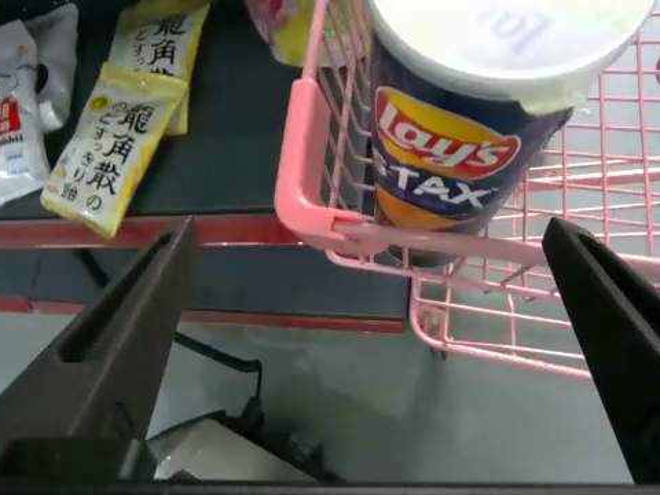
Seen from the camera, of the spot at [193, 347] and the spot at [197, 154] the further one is the spot at [193, 347].
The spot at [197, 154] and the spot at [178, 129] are 4 centimetres apart.
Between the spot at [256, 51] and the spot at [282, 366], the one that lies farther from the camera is the spot at [282, 366].
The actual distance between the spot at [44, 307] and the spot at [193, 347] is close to 39 centimetres.
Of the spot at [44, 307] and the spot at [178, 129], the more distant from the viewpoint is the spot at [44, 307].
